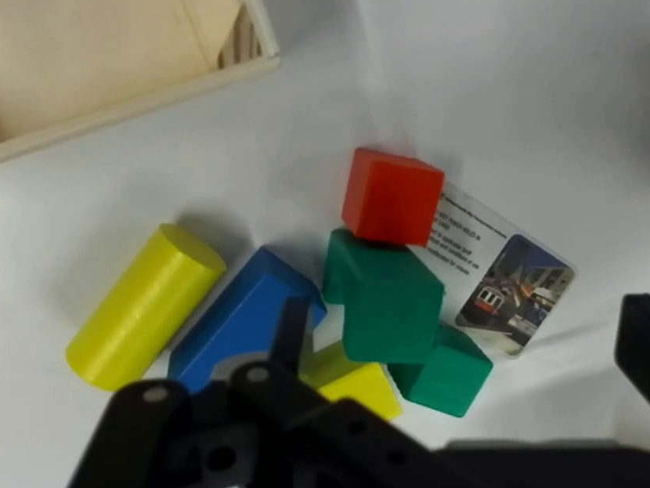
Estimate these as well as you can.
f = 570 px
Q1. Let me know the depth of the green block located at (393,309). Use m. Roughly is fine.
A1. 0.19

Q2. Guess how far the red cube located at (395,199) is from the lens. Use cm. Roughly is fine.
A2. 21

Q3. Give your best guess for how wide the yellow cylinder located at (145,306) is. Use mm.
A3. 27

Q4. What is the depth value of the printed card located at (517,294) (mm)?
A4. 266

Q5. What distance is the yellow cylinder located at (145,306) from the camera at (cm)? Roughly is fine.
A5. 20

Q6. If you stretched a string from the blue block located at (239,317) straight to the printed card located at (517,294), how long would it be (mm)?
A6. 131

